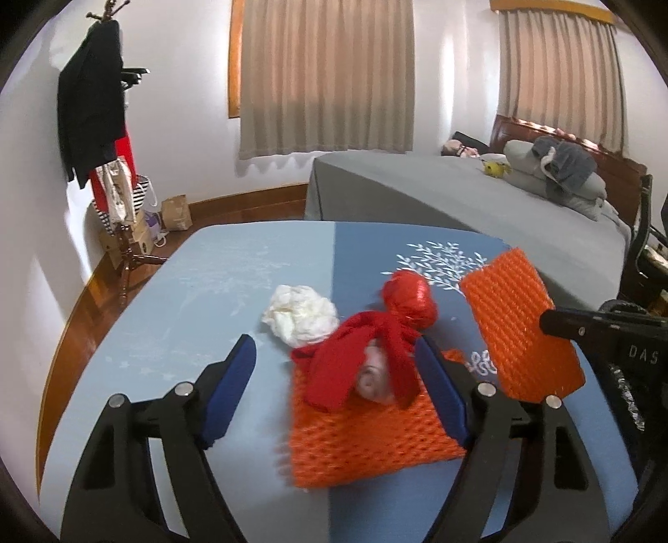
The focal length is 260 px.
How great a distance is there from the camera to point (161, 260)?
1.24 metres

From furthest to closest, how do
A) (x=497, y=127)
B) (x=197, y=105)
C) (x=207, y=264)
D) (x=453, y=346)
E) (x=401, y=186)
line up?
(x=497, y=127) → (x=197, y=105) → (x=401, y=186) → (x=207, y=264) → (x=453, y=346)

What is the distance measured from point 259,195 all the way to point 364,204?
1.17 metres

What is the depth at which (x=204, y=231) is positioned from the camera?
0.44m

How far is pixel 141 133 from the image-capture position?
1.27 m

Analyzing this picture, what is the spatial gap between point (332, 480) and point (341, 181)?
1.38 metres

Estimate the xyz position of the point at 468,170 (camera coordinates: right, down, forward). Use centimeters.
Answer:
(89.6, -70.8, 148.0)

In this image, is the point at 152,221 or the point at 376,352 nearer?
the point at 376,352

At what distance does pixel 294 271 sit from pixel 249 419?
7.95 inches

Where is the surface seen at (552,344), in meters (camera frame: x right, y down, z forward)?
(0.155, 0.051, 0.131)

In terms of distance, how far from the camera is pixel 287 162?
6.479 feet

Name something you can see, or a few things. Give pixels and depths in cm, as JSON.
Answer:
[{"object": "crumpled white tissue", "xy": [299, 313], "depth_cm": 21.5}, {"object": "coat rack", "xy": [125, 262], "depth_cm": 105.5}, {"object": "red foil ball", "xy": [411, 299], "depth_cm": 22.0}, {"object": "grey bed", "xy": [459, 196], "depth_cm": 83.5}]

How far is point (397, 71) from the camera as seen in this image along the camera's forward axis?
1800mm

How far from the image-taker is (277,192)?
2.06 meters

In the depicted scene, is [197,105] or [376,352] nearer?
[376,352]

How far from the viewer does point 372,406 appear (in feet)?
0.51

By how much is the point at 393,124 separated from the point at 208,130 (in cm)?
164.9

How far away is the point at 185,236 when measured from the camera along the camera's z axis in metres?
1.65
